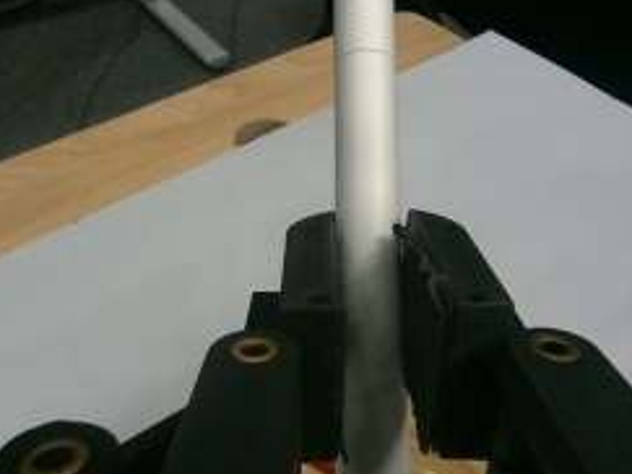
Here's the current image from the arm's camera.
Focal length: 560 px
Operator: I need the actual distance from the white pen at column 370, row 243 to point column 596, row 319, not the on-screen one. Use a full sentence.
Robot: The vector from the white pen at column 370, row 243 to point column 596, row 319 has a length of 26.2 centimetres.
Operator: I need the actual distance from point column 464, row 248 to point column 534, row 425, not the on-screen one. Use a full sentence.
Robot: The vector from point column 464, row 248 to point column 534, row 425 has a length of 3.4 centimetres.
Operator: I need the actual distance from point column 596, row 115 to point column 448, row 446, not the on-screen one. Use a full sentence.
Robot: The vector from point column 596, row 115 to point column 448, row 446 has a length of 44.0 centimetres.
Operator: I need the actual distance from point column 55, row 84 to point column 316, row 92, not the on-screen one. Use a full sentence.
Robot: The vector from point column 55, row 84 to point column 316, row 92 has a length of 120.7 centimetres.
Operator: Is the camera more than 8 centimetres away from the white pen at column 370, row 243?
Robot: yes
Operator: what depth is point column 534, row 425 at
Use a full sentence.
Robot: The range from the camera to point column 534, row 425 is 6.2 centimetres.
